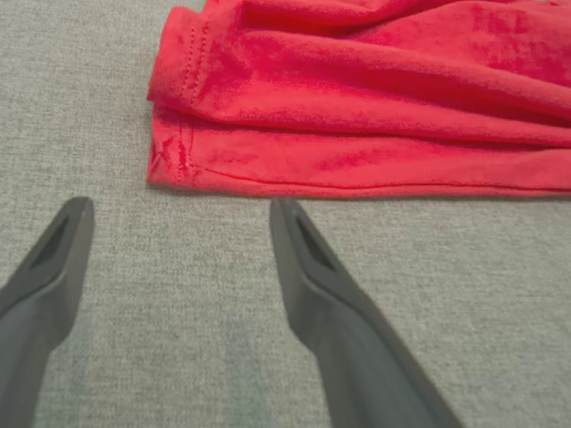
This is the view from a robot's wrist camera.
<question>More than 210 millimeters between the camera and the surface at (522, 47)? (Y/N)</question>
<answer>Y</answer>
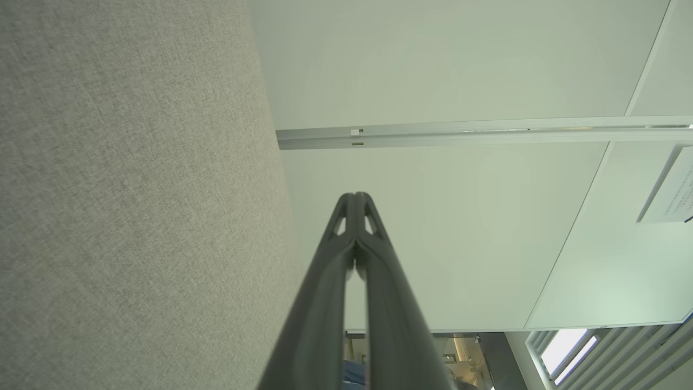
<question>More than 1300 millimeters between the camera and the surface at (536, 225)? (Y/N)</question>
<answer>N</answer>
